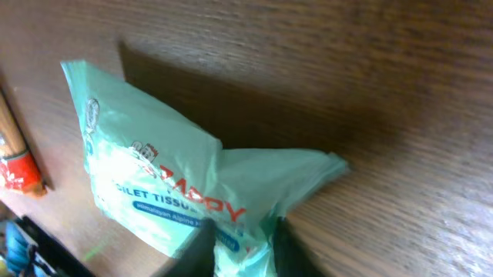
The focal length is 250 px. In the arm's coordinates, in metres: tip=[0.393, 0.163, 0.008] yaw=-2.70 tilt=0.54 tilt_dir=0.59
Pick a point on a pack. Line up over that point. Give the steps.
Pack: pixel (243, 246)
Where the gripper would land: (243, 229)
Gap right in the image ≈ 0.006 m
Gap up in the image ≈ 0.003 m
Image right, in the arm's axes = (cos(yaw), sin(yaw)) = (cos(-2.70), sin(-2.70)) = (-0.904, -0.427)
Image up, in the arm's axes = (-sin(yaw), cos(yaw)) = (0.427, -0.904)
Move = gap right * image right + gap up * image up = 0.006 * (-0.904, -0.427) + 0.003 * (0.427, -0.904) = (-0.004, -0.005) m
Target = tip + move = (0.393, 0.163) + (-0.004, -0.005) = (0.389, 0.158) m
Distance to move = sqrt((-0.004)^2 + (-0.005)^2) = 0.006 m
Lined up before the move (within 0.02 m)? 0.006 < 0.02, so yes
